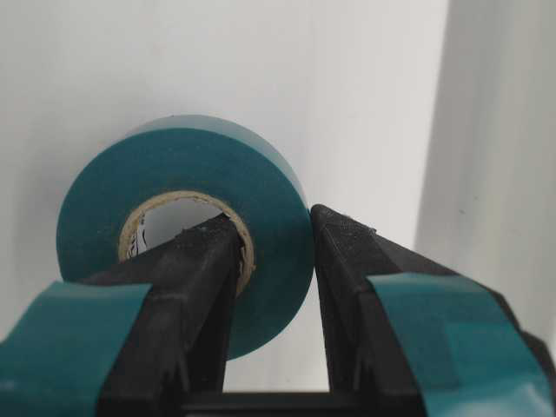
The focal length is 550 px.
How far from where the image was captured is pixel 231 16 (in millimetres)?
178

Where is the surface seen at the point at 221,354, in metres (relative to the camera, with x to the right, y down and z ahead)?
(-0.012, 0.037, 0.135)

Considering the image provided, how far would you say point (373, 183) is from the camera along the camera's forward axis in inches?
7.19

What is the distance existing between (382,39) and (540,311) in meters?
0.094

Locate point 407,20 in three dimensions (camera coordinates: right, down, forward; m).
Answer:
(0.043, -0.058, 0.173)

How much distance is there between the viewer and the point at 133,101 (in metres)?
0.185

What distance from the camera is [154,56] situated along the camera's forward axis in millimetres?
182

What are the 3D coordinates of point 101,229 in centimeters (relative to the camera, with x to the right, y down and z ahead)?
(-4.2, 0.6, 13.6)

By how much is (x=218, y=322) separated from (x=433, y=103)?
9.9 cm

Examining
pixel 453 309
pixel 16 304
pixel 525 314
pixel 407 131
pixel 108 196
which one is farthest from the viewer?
pixel 16 304

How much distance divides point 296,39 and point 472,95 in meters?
0.059

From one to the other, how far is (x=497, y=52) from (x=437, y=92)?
0.022 meters

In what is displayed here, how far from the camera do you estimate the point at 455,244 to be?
183 millimetres

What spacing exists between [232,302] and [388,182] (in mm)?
70

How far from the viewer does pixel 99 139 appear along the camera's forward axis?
0.188m

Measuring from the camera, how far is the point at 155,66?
183mm

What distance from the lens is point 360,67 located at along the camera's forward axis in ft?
0.580

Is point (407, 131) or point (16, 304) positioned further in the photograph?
point (16, 304)

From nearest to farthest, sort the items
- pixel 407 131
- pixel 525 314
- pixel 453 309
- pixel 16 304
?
pixel 453 309 → pixel 525 314 → pixel 407 131 → pixel 16 304

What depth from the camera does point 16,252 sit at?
0.650ft

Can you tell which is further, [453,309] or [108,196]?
[108,196]

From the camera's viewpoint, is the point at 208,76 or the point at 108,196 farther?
the point at 208,76

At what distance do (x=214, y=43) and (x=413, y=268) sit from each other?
0.351 ft
